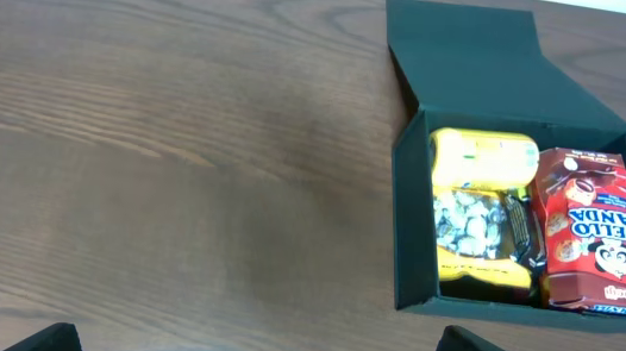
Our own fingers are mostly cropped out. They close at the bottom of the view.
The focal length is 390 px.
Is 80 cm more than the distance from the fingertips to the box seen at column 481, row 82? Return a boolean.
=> True
